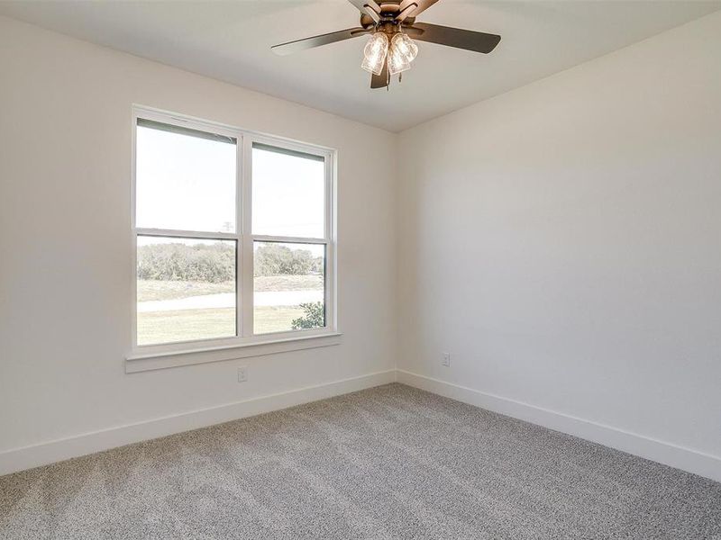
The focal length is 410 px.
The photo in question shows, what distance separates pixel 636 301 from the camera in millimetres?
2652

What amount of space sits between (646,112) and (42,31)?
3.72 m

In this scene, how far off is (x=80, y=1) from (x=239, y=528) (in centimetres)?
281

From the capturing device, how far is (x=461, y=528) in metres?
1.86

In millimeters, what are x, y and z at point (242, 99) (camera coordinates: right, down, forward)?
(-937, -1357, 3201)

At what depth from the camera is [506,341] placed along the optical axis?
11.0 feet

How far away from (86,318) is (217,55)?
1.92 m

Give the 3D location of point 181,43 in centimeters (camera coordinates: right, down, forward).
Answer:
(-114, -144, 255)

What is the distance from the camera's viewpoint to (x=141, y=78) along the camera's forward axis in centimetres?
272

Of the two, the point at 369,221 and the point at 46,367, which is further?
the point at 369,221

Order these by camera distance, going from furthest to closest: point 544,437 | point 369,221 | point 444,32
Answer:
point 369,221 → point 544,437 → point 444,32

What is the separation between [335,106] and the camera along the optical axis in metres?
3.59

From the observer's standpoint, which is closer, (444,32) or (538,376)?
(444,32)

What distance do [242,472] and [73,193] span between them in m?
1.99

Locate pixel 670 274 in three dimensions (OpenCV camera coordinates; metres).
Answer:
(1.86, 0.03, 2.51)

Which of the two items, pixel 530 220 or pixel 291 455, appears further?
pixel 530 220

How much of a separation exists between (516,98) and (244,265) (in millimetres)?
2551

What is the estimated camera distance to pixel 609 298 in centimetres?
277

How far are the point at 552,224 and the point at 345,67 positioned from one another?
6.22 feet

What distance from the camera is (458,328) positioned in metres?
3.72

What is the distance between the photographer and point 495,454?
2614 millimetres

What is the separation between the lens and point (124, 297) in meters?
2.67

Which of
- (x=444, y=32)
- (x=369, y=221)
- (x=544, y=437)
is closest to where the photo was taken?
(x=444, y=32)
